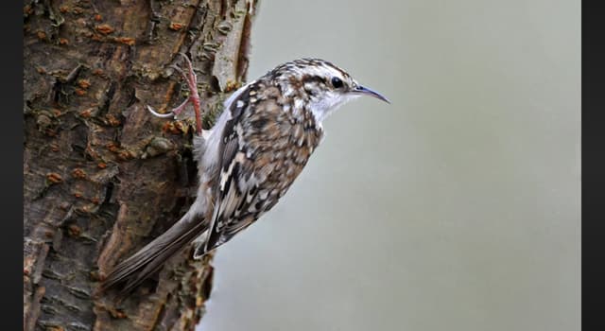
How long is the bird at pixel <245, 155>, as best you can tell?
~0.118m
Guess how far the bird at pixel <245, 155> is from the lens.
~0.352m
